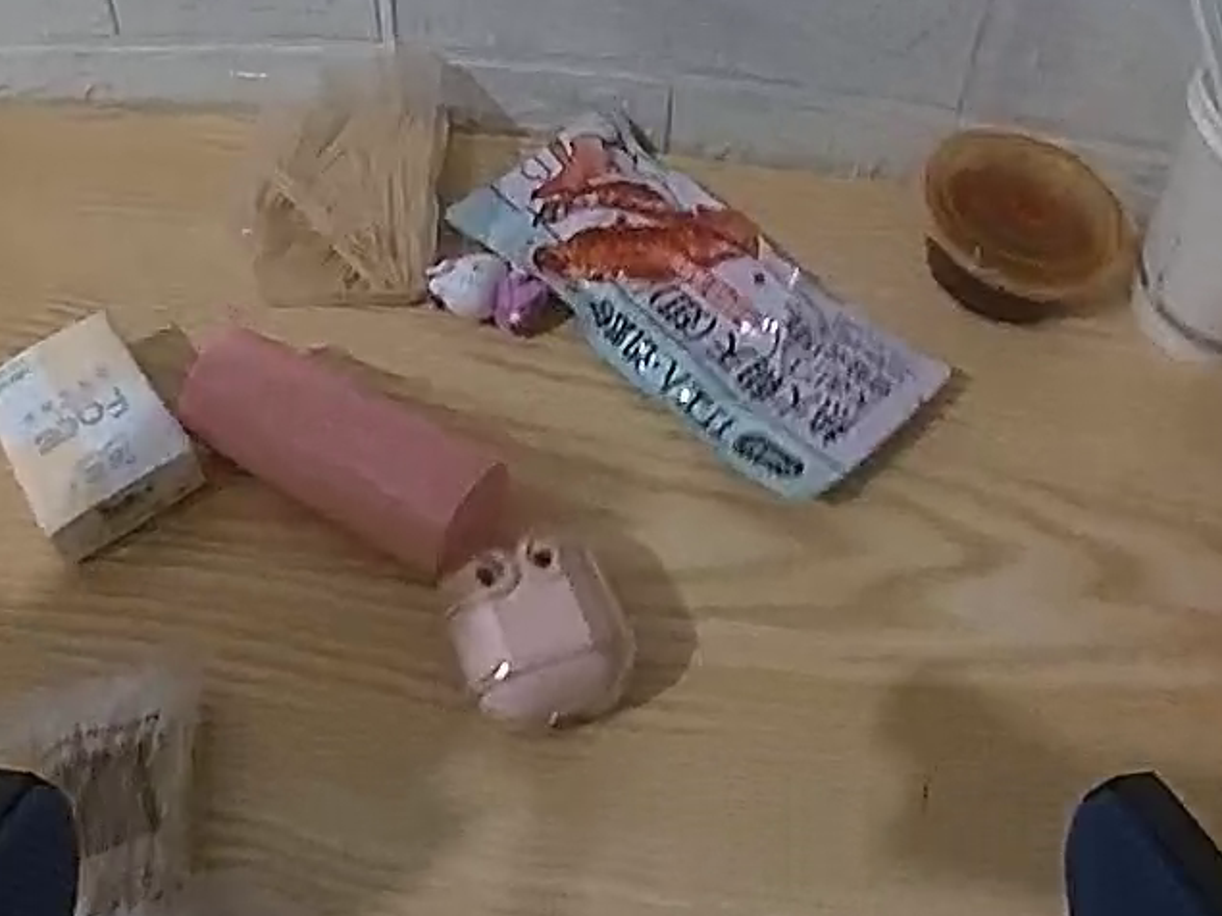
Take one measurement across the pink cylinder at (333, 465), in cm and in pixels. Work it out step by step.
True size ≈ 3.4 cm
Opposite edges: (309, 506), (378, 391)
Apparent size = √((378 - 309)² + (506 - 391)²) = 134 px
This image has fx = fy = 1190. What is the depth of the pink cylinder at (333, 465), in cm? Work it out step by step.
Distance = focal length × true size / apparent size = 1190 × 3.4 / 134 = 30.2 cm
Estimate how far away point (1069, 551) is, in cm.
31.4
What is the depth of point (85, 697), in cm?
26.3
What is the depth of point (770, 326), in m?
0.349
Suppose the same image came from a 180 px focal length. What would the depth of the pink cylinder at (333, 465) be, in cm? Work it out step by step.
Distance = focal length × true size / apparent size = 180 × 3.4 / 134 = 4.6 cm
